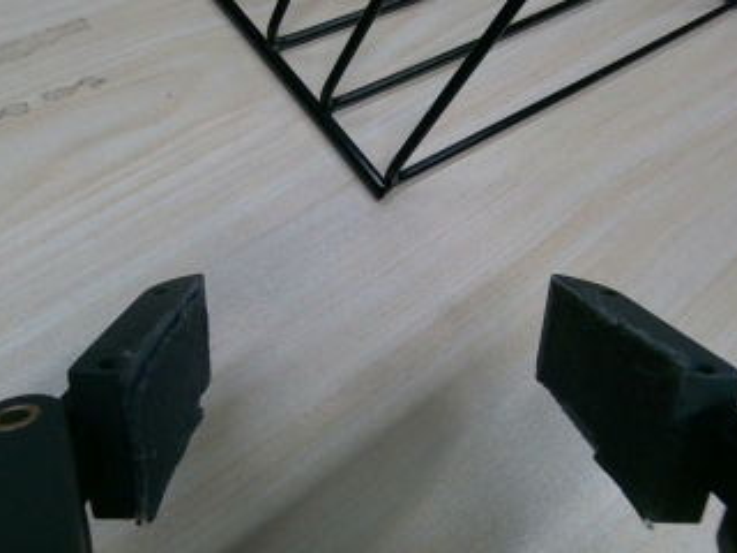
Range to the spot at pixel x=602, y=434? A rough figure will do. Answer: Roughly 8 centimetres
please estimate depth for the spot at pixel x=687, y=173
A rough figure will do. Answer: Roughly 17 centimetres
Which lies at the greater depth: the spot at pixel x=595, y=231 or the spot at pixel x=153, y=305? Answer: The spot at pixel x=595, y=231
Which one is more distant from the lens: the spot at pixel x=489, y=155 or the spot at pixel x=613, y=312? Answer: The spot at pixel x=489, y=155
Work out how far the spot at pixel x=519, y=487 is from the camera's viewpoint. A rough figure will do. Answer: Roughly 12 centimetres
